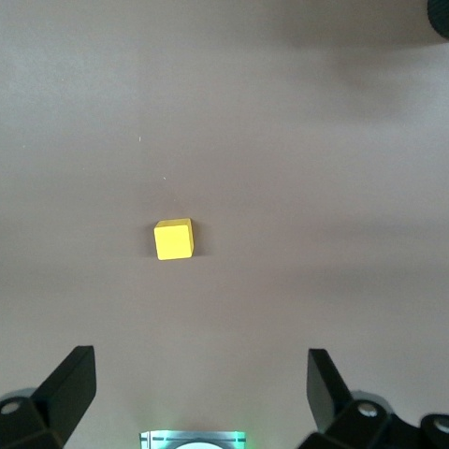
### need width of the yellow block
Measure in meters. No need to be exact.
approximately 0.06 meters

